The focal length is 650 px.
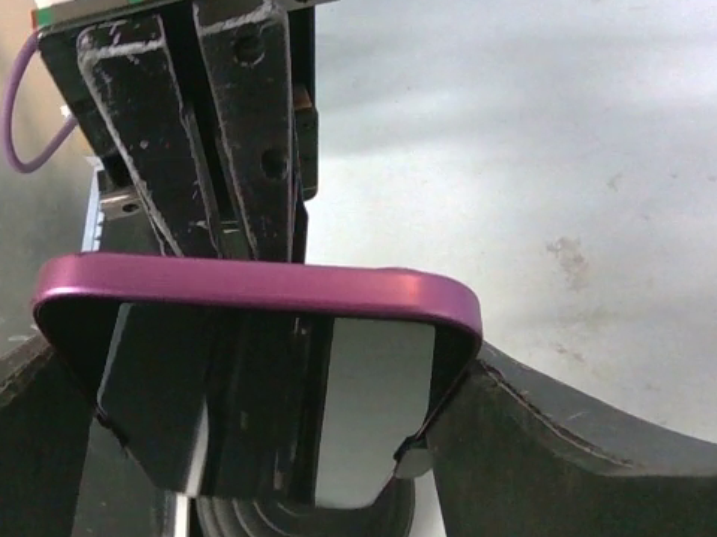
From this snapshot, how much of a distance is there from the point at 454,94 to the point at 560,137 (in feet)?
0.257

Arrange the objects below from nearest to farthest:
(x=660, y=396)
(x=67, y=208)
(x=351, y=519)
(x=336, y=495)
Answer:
(x=336, y=495) < (x=351, y=519) < (x=660, y=396) < (x=67, y=208)

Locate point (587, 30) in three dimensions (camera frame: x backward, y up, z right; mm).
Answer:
(-508, 180, 170)

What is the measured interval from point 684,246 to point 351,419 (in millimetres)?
356

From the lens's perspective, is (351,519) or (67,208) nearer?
(351,519)

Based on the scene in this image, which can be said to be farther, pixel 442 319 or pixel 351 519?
pixel 351 519

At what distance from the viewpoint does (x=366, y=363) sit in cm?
10.8

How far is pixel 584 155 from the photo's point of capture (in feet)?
1.482

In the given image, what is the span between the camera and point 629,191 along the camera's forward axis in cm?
44.0

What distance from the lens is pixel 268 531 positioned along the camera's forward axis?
332 mm

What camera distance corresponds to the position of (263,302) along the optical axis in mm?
93

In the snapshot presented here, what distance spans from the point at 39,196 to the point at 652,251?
1.315 feet

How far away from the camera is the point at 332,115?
1.523 ft

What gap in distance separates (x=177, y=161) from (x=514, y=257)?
288 mm

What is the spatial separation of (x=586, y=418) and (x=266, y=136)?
0.355 feet

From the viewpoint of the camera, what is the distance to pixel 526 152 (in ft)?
1.484

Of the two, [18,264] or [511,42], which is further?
[511,42]

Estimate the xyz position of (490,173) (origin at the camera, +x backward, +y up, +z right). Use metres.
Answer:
(-0.443, 0.063, 0.085)

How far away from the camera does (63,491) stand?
0.374 ft

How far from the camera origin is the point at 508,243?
0.418 metres

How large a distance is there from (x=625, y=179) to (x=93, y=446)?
0.369 m

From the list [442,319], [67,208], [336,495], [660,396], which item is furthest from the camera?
[67,208]

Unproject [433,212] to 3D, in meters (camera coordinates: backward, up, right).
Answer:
(-0.427, 0.036, 0.047)
